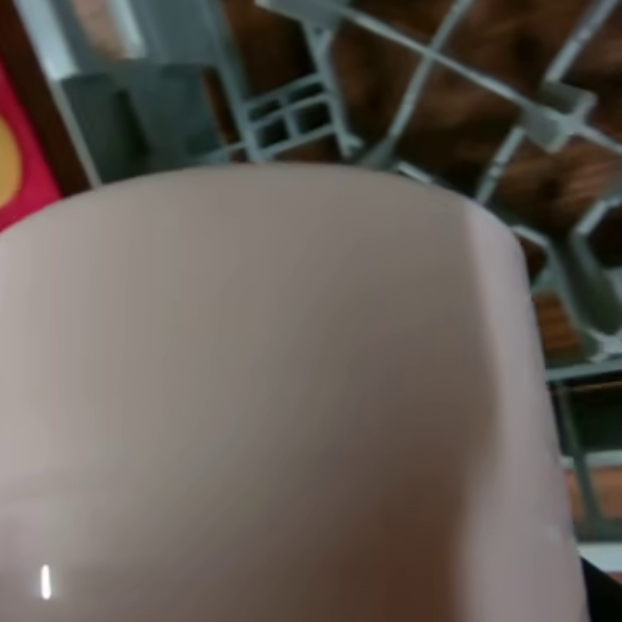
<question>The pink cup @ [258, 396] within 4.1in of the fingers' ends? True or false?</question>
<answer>true</answer>
